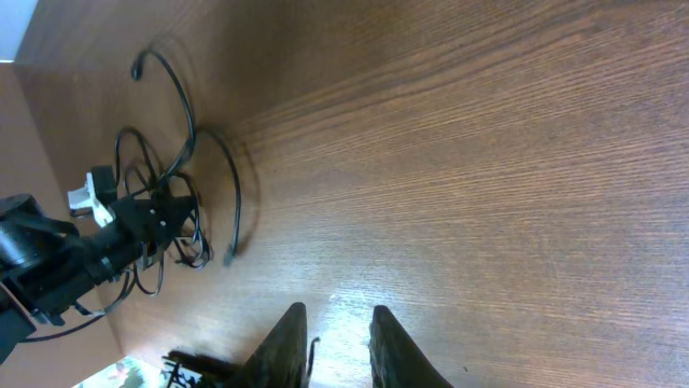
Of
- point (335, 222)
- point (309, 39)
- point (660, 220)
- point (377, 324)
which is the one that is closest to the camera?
point (377, 324)

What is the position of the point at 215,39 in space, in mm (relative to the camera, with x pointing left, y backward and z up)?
(143, -395, 175)

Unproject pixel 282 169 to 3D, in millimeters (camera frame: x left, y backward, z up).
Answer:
(64, -382, 26)

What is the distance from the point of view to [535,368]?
0.268 metres

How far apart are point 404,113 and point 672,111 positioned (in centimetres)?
16.0

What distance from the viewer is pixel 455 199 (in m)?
0.273

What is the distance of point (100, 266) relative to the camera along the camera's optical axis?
0.388 metres

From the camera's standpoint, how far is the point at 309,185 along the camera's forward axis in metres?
0.363

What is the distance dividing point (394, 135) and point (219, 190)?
0.274 meters

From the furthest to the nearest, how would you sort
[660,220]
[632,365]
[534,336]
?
1. [534,336]
2. [632,365]
3. [660,220]

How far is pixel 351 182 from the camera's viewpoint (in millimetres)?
329

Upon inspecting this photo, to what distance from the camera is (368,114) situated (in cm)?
30.0

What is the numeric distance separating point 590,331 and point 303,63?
31.4cm

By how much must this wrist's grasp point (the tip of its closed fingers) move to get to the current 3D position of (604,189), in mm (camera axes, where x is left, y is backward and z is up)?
(-162, -119, 38)

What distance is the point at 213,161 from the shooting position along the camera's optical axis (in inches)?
18.00

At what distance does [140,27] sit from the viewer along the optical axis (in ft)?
1.592

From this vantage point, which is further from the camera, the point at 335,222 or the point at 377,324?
the point at 335,222

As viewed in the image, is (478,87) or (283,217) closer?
(478,87)

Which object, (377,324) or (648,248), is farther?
(648,248)

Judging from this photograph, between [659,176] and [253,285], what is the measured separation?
1.411 ft

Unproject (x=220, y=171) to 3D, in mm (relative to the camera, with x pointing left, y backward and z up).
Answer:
(158, -454, 28)

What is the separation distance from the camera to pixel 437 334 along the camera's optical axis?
0.315m

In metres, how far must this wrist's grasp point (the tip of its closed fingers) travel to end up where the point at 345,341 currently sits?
0.325

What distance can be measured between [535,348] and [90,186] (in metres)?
0.508

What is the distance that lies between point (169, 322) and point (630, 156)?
0.758 metres

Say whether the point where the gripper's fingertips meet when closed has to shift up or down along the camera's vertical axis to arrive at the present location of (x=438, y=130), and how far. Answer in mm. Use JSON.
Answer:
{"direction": "up", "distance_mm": 83}

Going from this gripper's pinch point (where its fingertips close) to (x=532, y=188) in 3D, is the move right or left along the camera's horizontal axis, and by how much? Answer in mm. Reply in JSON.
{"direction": "right", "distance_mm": 131}
